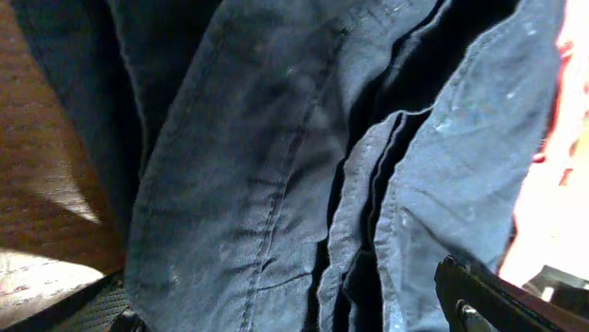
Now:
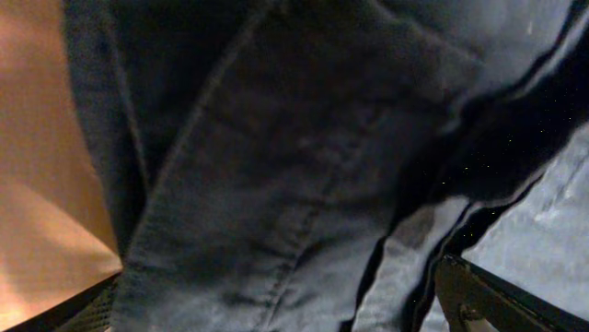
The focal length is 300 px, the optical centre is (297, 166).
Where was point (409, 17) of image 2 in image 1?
out of view
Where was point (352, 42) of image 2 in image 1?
out of view
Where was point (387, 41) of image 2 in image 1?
out of view
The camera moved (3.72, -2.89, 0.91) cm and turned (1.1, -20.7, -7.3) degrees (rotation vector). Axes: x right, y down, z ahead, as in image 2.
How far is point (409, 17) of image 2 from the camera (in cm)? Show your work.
Same point in image 1: out of view, so can't triangulate
Depth ≈ 8.7 cm
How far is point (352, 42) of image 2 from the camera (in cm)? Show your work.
Same point in image 1: out of view, so can't triangulate
Depth ≈ 8.5 cm
